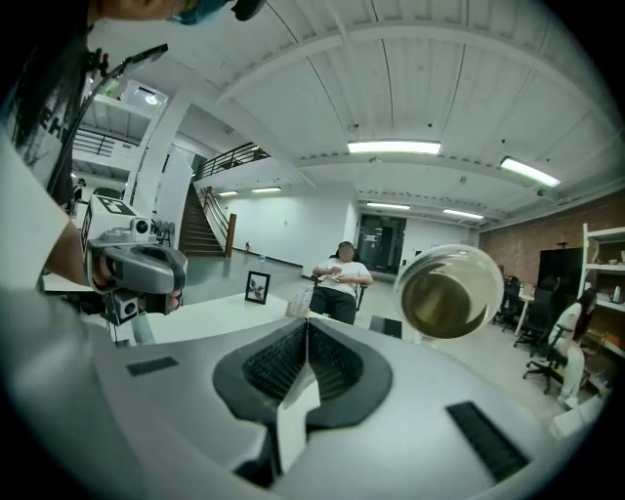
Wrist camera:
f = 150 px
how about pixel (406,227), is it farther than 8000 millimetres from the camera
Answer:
no
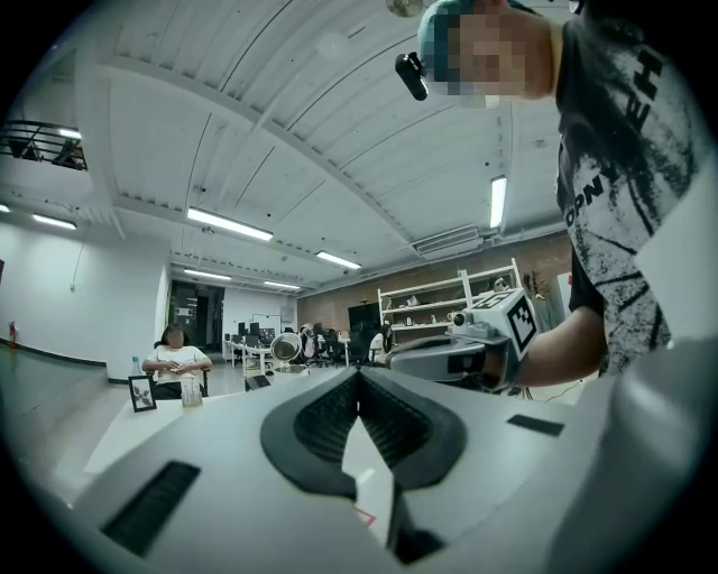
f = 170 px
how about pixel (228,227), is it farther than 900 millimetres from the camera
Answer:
yes
